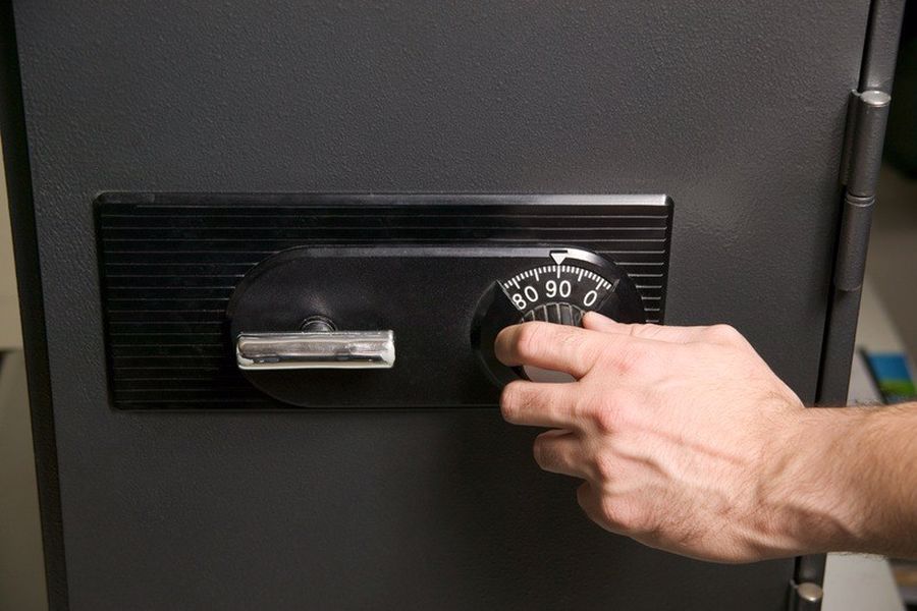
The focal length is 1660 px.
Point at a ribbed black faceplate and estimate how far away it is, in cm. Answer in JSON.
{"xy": [247, 230], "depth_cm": 80.6}
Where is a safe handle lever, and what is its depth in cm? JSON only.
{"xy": [315, 349], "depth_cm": 78.2}
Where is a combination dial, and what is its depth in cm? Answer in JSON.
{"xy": [553, 301], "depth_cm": 81.9}
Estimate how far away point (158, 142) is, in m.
0.791
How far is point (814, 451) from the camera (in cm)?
76.9
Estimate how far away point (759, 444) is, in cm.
77.6
